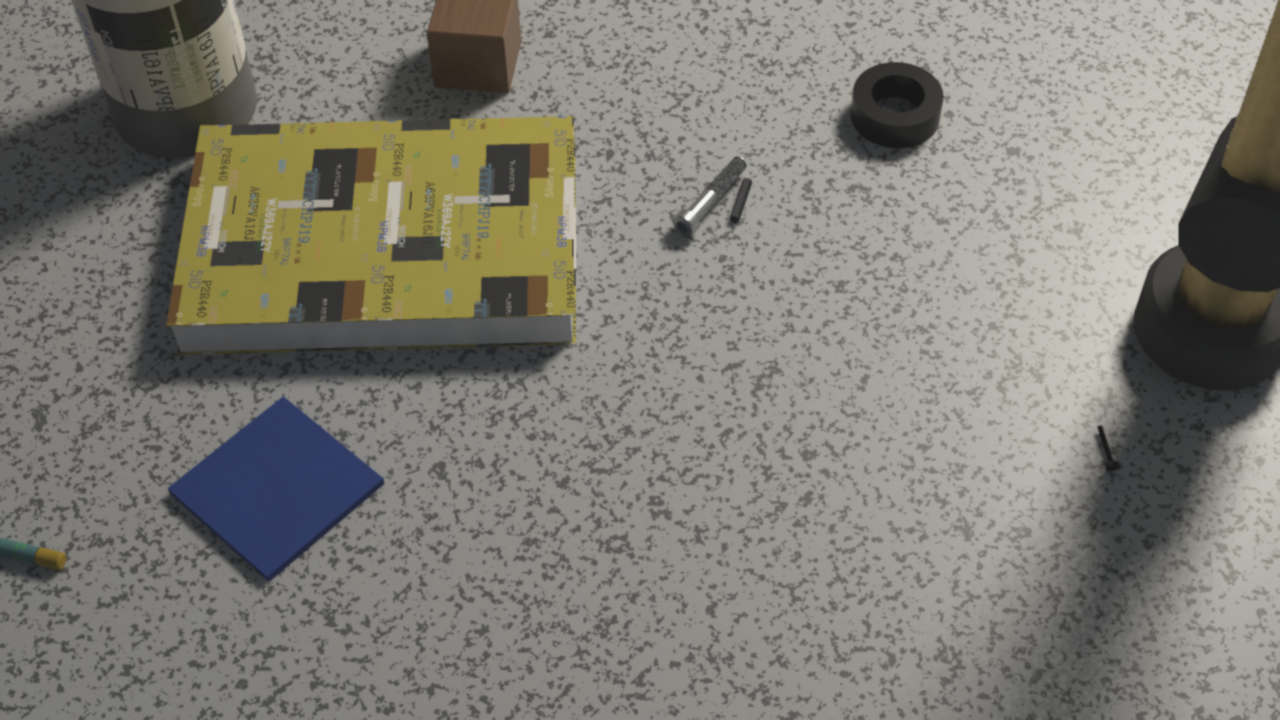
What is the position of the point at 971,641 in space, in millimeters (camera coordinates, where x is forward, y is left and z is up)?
(883, -162, -138)

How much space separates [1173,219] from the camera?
104.6 cm

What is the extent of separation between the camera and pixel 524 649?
0.883 metres

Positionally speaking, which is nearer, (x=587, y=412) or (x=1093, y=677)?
(x=1093, y=677)

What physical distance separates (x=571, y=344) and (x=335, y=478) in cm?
15.1

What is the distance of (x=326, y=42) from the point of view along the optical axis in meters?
1.144

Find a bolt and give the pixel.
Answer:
[1110,463]

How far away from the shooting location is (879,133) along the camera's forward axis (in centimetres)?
107.7

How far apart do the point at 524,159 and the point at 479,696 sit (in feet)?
1.078

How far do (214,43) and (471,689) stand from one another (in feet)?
1.352

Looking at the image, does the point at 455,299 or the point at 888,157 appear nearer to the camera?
the point at 455,299

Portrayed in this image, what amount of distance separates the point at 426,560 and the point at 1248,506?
421 millimetres

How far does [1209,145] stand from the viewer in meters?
1.081

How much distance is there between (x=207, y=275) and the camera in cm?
99.5

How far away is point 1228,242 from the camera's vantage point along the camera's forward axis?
89.2 centimetres

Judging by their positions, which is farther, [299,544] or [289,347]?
[289,347]

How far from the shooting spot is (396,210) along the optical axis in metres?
1.022

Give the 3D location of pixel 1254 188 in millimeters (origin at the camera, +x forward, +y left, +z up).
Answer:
(871, -296, 83)
